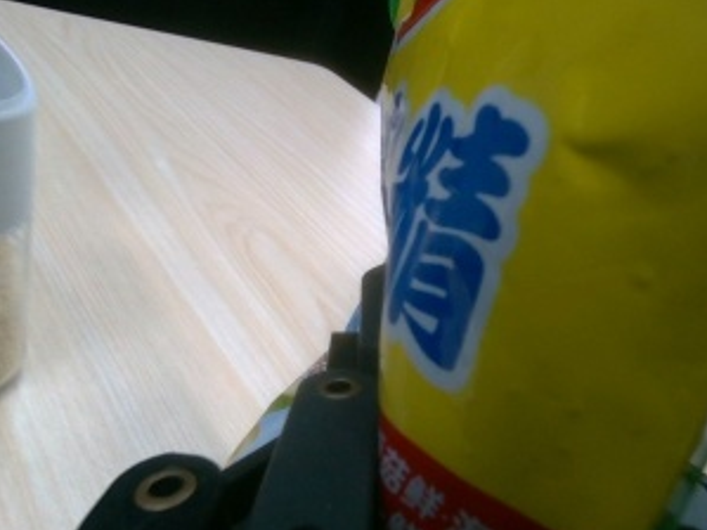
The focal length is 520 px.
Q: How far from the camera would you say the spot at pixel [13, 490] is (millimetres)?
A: Maybe 160 millimetres.
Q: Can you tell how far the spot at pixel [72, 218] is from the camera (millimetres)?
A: Around 273 millimetres.
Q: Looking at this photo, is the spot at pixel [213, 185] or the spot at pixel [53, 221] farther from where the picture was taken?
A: Probably the spot at pixel [213, 185].
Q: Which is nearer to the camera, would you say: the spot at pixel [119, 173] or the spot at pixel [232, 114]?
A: The spot at pixel [119, 173], it seems.
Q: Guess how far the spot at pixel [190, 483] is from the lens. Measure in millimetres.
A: It's about 66 millimetres away.
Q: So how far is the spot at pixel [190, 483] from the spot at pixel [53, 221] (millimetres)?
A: I'd say 243 millimetres.
